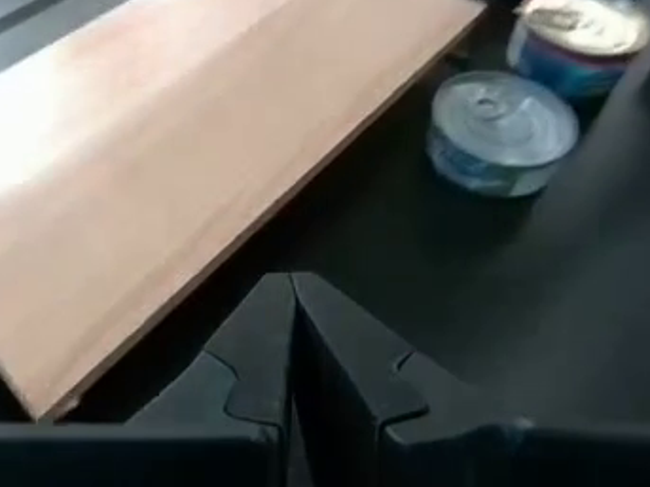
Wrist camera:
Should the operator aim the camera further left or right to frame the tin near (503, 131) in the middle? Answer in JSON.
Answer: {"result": "right"}
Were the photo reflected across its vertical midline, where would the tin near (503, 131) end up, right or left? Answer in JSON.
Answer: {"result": "left"}
